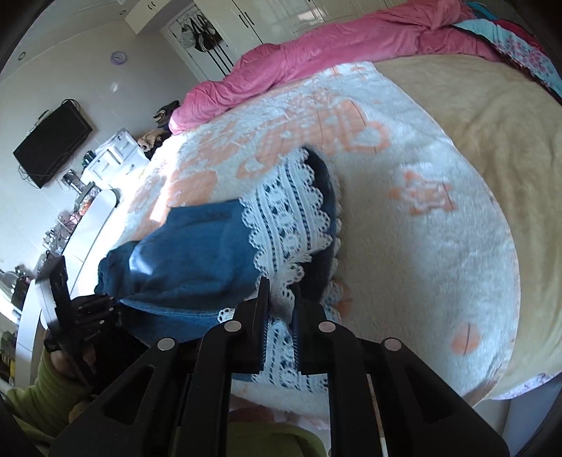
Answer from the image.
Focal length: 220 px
**Question:** what's the real distance pixel x=188, y=96 to pixel x=439, y=311
**Answer:** about 44.1 in

**Question:** How far away does pixel x=188, y=96 sit from the point where this was shot?
**Answer:** about 31.8 in

**Question:** Give an estimate of the distance between pixel x=247, y=79 and pixel x=290, y=166.
**Answer:** about 31.9 in

**Question:** Depth estimate for pixel x=439, y=311, please.
**Answer:** about 4.2 in

